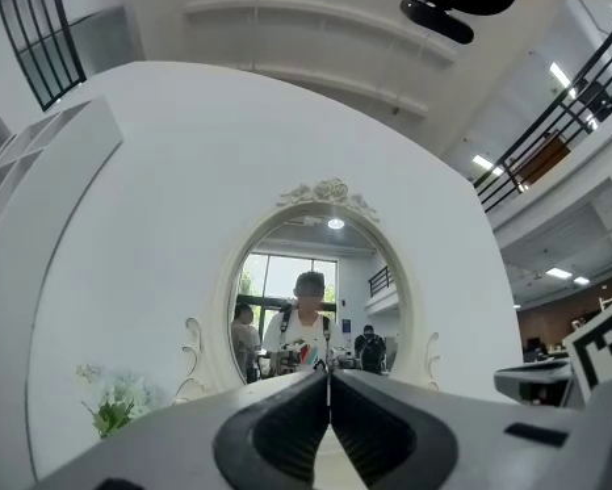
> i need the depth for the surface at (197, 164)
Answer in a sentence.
The surface at (197, 164) sits 61.8 cm from the camera.
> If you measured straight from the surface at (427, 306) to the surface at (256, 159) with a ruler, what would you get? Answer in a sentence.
distance from the surface at (427, 306) to the surface at (256, 159) is roughly 71.1 cm
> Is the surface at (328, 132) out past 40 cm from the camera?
Yes
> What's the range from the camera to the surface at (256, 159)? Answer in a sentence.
In camera coordinates, the surface at (256, 159) has a depth of 65.4 cm.
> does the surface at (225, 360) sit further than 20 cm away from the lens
Yes
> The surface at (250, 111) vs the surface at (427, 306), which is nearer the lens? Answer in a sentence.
Comparing how far the surface at (250, 111) and the surface at (427, 306) are from the camera, the nearer is the surface at (427, 306).
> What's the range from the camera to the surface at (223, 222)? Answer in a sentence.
In this image, the depth of the surface at (223, 222) is roughly 52.3 cm.
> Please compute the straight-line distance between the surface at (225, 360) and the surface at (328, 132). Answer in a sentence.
Between the surface at (225, 360) and the surface at (328, 132), the distance is 92.4 cm.
